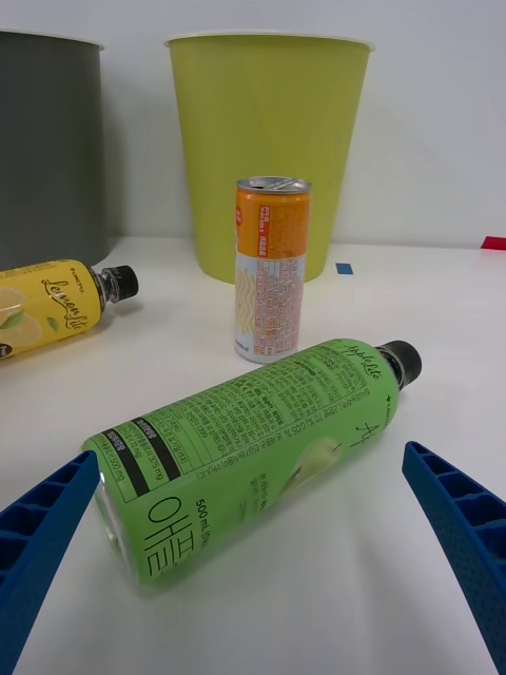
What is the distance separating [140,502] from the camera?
0.15 m

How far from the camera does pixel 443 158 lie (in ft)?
1.79

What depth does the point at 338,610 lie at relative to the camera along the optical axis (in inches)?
6.78

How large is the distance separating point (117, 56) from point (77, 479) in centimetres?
54.8

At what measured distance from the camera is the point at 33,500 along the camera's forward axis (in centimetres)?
11.5

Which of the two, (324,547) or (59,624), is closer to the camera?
(59,624)

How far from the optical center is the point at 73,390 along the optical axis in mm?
294

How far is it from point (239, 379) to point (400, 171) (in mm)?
474

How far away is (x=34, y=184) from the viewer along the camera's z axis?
0.41 meters

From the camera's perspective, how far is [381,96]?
51.0 cm

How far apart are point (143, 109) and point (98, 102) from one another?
0.293 feet

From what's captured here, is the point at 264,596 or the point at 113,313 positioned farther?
the point at 113,313

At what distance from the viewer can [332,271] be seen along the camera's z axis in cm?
50.7

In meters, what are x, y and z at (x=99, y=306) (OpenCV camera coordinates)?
(-0.127, -0.027, 0.346)

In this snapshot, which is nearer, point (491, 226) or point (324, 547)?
point (324, 547)

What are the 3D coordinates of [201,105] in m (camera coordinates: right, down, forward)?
(-0.045, -0.211, 0.372)

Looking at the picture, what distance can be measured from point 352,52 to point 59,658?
444 mm

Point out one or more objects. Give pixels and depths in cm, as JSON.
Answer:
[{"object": "yellow-labelled bottle", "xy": [52, 305], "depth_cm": 31.7}, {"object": "gray bin", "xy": [47, 148], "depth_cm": 40.5}, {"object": "bright green plastic bottle", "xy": [254, 449], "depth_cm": 17.7}, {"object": "orange-and-white can", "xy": [271, 269], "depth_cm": 28.5}, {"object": "light green bin", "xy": [265, 148], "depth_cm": 37.7}]
